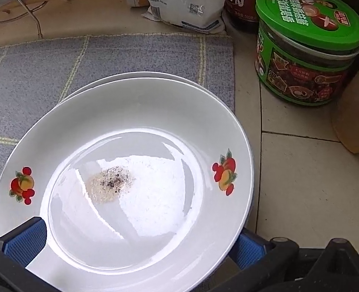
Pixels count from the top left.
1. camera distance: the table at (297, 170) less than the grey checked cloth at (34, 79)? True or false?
true
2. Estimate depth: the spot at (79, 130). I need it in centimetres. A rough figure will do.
about 19 cm
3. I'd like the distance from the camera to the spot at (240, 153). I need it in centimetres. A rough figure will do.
about 15 cm
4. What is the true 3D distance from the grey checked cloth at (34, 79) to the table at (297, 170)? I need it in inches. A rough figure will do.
about 12 in
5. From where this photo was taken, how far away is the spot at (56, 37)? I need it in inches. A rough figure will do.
about 13 in
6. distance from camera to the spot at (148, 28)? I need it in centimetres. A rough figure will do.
about 31 cm
